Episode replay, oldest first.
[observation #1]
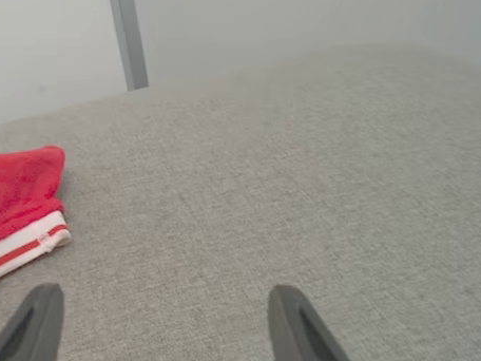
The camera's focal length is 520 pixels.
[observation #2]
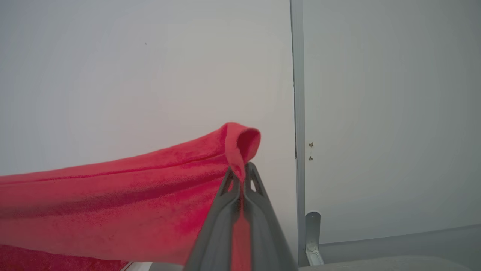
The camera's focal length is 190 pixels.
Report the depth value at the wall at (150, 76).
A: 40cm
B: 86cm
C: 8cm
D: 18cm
A: 40cm
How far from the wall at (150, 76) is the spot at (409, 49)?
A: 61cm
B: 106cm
A: 61cm
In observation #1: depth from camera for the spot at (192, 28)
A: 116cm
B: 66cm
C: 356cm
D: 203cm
B: 66cm
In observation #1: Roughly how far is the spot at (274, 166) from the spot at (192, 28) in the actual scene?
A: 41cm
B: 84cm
A: 41cm
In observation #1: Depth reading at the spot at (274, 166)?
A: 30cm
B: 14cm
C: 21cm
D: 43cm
A: 30cm
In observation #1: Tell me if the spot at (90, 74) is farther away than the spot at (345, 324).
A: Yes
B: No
A: Yes
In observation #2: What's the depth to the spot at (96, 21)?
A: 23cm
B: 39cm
B: 39cm
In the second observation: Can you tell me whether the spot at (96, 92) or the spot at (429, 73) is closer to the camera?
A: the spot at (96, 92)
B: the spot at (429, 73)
A: the spot at (96, 92)
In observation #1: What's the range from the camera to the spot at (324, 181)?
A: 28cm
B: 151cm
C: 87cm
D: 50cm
A: 28cm
